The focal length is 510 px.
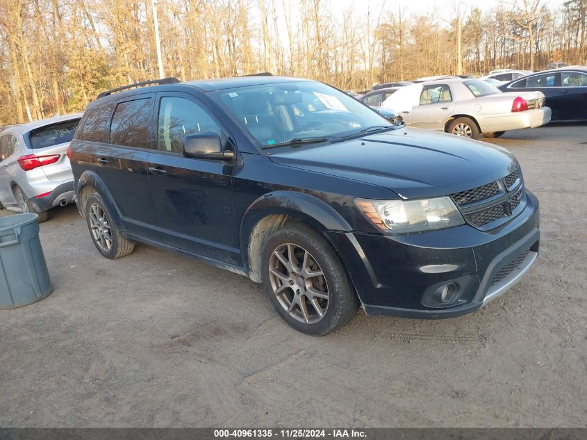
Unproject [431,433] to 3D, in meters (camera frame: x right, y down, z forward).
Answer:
(0.69, 1.07, 2.55)

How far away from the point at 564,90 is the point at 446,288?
11977mm

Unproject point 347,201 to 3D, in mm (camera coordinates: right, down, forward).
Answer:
(329, -114, 3086)

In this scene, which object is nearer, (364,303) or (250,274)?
(364,303)

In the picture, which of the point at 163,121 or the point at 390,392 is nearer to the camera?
the point at 390,392

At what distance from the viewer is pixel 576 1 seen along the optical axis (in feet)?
118

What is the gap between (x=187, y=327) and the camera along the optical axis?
3949mm

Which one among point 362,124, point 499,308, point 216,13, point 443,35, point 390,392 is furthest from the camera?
point 443,35

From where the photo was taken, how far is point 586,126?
13.4 meters

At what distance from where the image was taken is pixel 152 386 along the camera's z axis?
320cm

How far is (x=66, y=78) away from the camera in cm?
3023

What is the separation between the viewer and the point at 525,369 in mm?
2984

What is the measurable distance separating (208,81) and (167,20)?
2459 centimetres

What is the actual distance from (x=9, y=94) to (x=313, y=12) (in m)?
25.1

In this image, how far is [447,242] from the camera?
292 centimetres

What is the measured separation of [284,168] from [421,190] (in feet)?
3.19

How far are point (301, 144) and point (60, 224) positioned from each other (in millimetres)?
5612

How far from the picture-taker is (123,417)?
2912mm

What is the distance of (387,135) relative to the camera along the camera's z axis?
13.4 feet

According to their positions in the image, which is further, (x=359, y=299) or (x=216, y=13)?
(x=216, y=13)

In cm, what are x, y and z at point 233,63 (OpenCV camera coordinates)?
(-319, -825, 2681)

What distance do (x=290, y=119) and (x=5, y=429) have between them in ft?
9.48

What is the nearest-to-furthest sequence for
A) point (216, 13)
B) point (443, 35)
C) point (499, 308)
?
point (499, 308)
point (216, 13)
point (443, 35)
